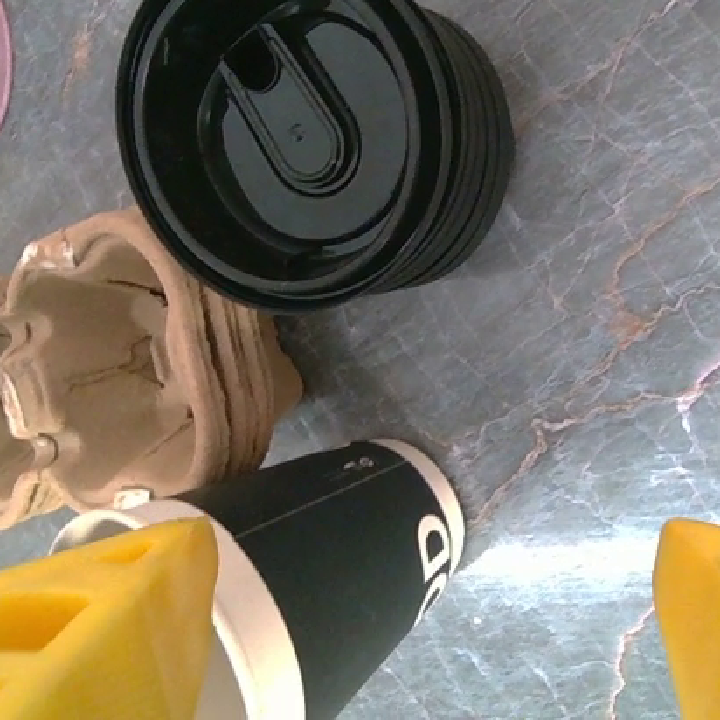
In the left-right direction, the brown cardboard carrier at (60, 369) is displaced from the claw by 14 cm to the left.
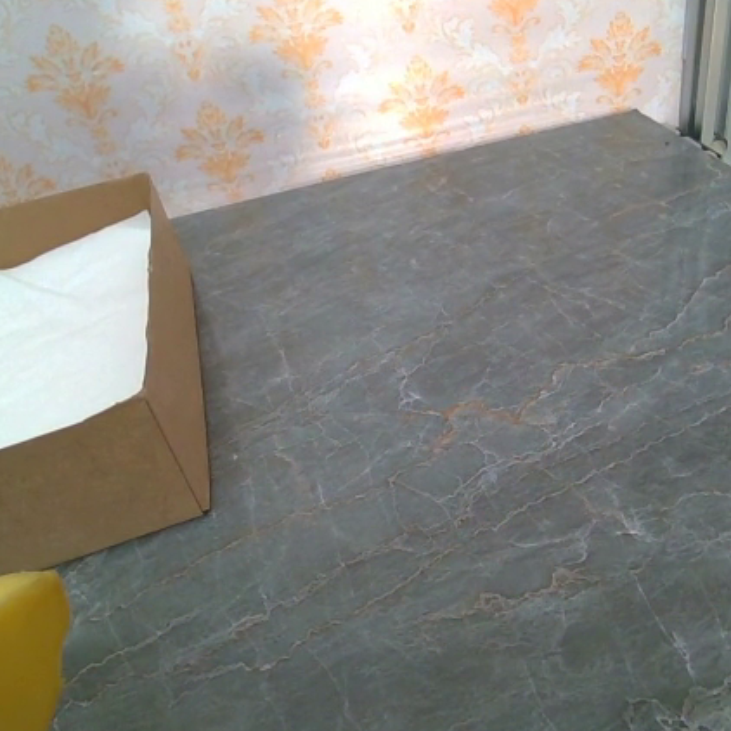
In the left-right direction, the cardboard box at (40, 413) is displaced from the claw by 14 cm to the left.
